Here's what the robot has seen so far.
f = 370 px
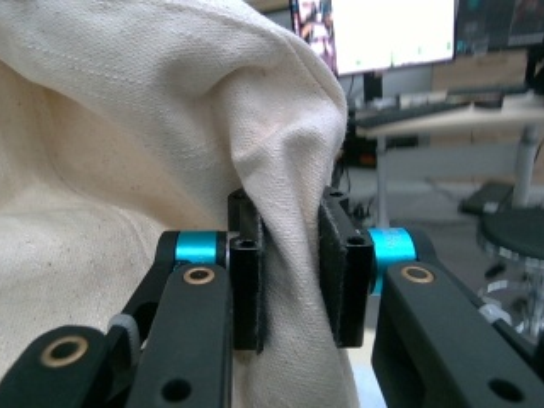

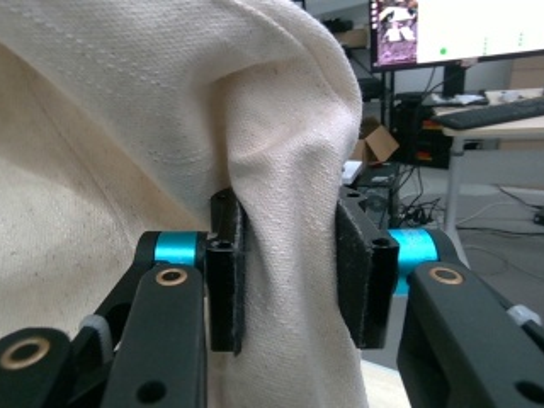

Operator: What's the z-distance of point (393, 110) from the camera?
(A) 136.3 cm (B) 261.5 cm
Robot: B
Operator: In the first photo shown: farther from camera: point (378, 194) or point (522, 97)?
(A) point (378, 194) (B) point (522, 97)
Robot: A
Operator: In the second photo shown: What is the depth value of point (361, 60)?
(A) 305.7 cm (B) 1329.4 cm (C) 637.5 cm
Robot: A
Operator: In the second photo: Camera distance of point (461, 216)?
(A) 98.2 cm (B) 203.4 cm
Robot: B
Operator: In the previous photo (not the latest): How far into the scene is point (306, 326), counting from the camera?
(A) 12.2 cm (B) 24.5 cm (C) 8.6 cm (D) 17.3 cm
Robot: C
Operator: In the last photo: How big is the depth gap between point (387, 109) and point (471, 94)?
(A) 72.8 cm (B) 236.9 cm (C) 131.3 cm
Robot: C
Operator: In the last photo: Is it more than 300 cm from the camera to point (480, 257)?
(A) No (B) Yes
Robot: A
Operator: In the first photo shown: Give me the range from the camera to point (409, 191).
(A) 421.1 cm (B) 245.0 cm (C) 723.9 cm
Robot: B
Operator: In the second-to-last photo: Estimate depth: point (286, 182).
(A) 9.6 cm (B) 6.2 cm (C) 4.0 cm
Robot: A
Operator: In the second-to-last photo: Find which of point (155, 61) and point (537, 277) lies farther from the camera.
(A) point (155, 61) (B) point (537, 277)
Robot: B
